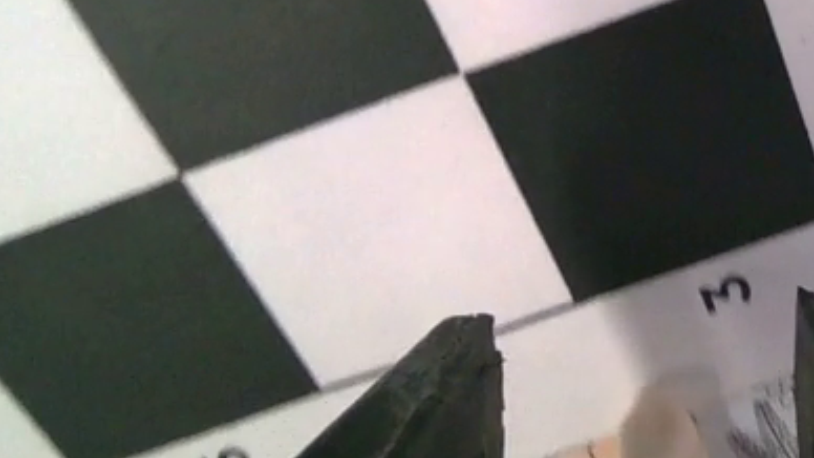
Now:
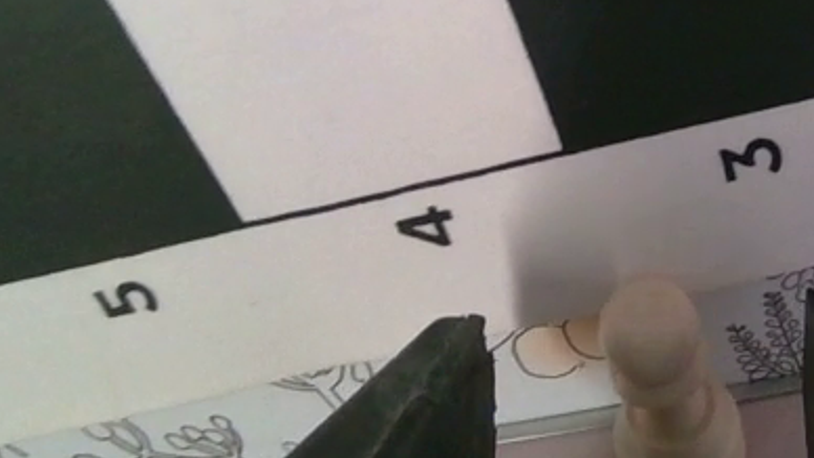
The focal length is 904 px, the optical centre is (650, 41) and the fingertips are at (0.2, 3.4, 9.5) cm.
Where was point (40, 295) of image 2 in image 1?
out of view
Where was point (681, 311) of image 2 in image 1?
[684, 423]
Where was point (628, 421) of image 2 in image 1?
out of view
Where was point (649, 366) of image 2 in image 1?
out of view
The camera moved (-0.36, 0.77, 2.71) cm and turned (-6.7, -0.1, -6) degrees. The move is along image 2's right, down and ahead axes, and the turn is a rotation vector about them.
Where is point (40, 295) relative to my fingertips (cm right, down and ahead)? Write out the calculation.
Same point in image 1: out of view, so can't triangulate
Estimated depth: about 10.3 cm
Right of the camera = (x - centre x) * depth / focal length = (40 - 650) * 10.3 / 904 = -7.0 cm
Down from the camera = (y - centre y) * depth / focal length = (295 - 41) * 10.3 / 904 = 2.9 cm
From the fingertips = (right, down, depth) - fingertips = (-7.0, 2.9, 10.3) - (0.2, 3.4, 9.5) = (-7.2, -0.5, 0.8) cm
If I closed now, would that point be between the fingertips? no
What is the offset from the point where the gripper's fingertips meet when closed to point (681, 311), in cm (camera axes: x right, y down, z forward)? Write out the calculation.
Same point in image 1: (684, 423)
Lens distortion: small
Without the rotation = (684, 423) rotated by (6.7, 0.1, 6) degrees = (651, 305)
Shift in x = 651 - 681 = -30 px
Pixels from centre = 651 - 650 = 1 px
Depth = (focal length * move right - pixels from centre * move ahead) / shift = (904 * (-0.36) - 1 * 2.71) / (-30) = (-325.44 - 2.71) / (-30) = -328.15 / (-30) = 10.9 cm
Right of the camera = (x - centre x) * depth / focal length = (681 - 650) * 10.9 / 904 = 0.4 cm
Down from the camera = (y - centre y) * depth / focal length = (311 - 41) * 10.9 / 904 = 3.3 cm
From the fingertips = (right, down, depth) - fingertips = (0.4, 3.3, 10.9) - (0.2, 3.4, 9.5) = (0.2, -0.1, 1.4) cm
If I closed now, would that point be between the fingertips? maybe
